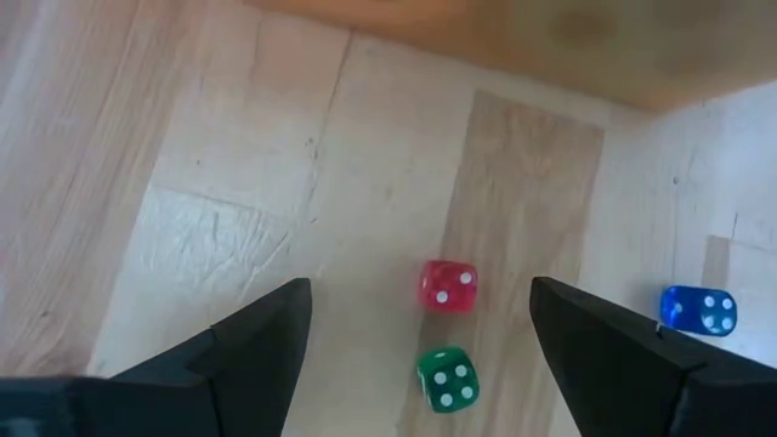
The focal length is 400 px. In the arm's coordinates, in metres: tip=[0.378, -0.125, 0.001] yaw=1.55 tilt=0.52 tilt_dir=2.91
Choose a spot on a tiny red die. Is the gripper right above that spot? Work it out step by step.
Tiny red die: pixel (448, 285)
Spot straight below the gripper: (427, 290)
Offset right in the image ~ 0.005 m
Offset up in the image ~ 0.001 m
Image right, in the arm's axes = (cos(yaw), sin(yaw)) = (cos(1.55), sin(1.55)) = (0.021, 1.000)
Image up, in the arm's axes = (-sin(yaw), cos(yaw)) = (-1.000, 0.021)
Move = offset right * image right + offset up * image up = 0.005 * (0.021, 1.000) + 0.001 * (-1.000, 0.021) = (-0.001, 0.005) m
New position = tip + move = (0.378, -0.125) + (-0.001, 0.005) = (0.377, -0.120) m
Distance to move = sqrt((-0.001)**2 + 0.005**2) = 0.005 m
Lined up (within 0.02 m)? 0.005 < 0.02, so yes
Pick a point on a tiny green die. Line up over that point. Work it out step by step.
Tiny green die: pixel (448, 379)
Spot straight below the gripper: (427, 290)
Offset right in the image ~ 0.004 m
Offset up in the image ~ -0.024 m
Image right, in the arm's axes = (cos(yaw), sin(yaw)) = (cos(1.55), sin(1.55)) = (0.021, 1.000)
Image up, in the arm's axes = (-sin(yaw), cos(yaw)) = (-1.000, 0.021)
Move = offset right * image right + offset up * image up = 0.004 * (0.021, 1.000) + (-0.024) * (-1.000, 0.021) = (0.024, 0.003) m
New position = tip + move = (0.378, -0.125) + (0.024, 0.003) = (0.402, -0.122) m
Distance to move = sqrt(0.024**2 + 0.003**2) = 0.024 m
Lined up before moving (within 0.02 m)? 0.024 >= 0.02, so no
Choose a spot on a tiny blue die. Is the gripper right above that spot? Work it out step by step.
Tiny blue die: pixel (698, 311)
Spot straight below the gripper: (427, 290)
Offset right in the image ~ 0.082 m
Offset up in the image ~ -0.007 m
Image right, in the arm's axes = (cos(yaw), sin(yaw)) = (cos(1.55), sin(1.55)) = (0.021, 1.000)
Image up, in the arm's axes = (-sin(yaw), cos(yaw)) = (-1.000, 0.021)
Move = offset right * image right + offset up * image up = 0.082 * (0.021, 1.000) + (-0.007) * (-1.000, 0.021) = (0.009, 0.082) m
New position = tip + move = (0.378, -0.125) + (0.009, 0.082) = (0.387, -0.043) m
Distance to move = sqrt(0.009**2 + 0.082**2) = 0.082 m
Lined up (within 0.02 m)? 0.082 >= 0.02, so no
